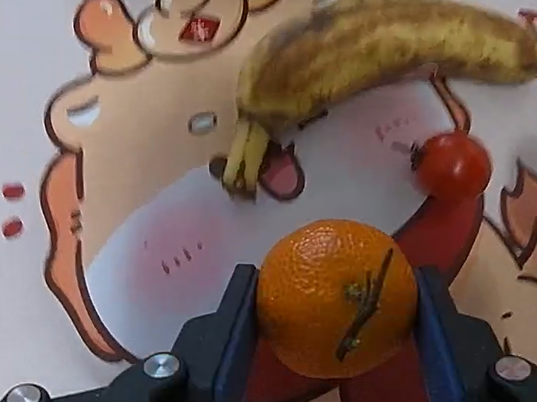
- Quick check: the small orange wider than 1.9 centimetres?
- Yes
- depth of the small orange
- Around 9.7 centimetres
